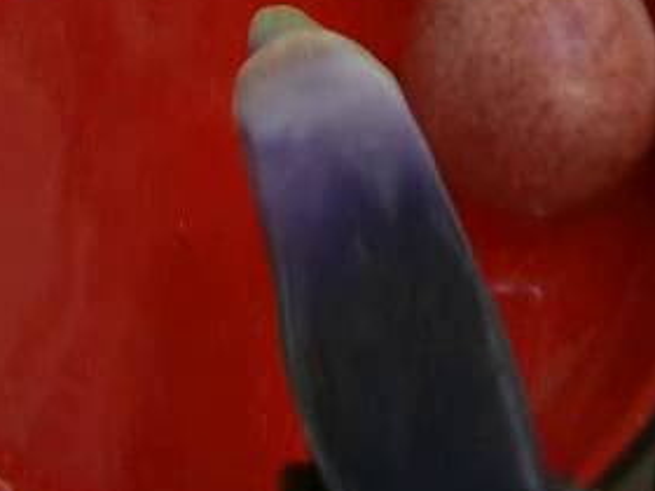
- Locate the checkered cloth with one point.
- I don't see any checkered cloth in this image.
- Along the viewing direction, how far away is the spot at <597, 204> in centimetres? Reply in plain English.
- 34.9 centimeters or so.
- Can you see an eggplant? Answer yes or no.
- yes
